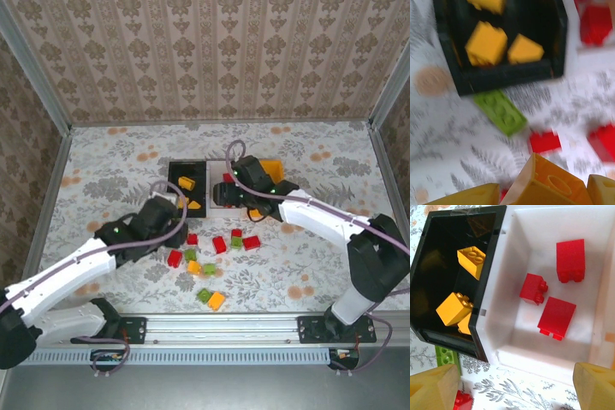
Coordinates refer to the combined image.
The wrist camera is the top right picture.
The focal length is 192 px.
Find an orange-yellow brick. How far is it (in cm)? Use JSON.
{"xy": [547, 189], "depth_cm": 6.4}
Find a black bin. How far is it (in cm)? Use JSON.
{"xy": [510, 76], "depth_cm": 20.7}
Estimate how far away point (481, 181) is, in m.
0.217
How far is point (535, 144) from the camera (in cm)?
20.4
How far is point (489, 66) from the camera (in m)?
0.218
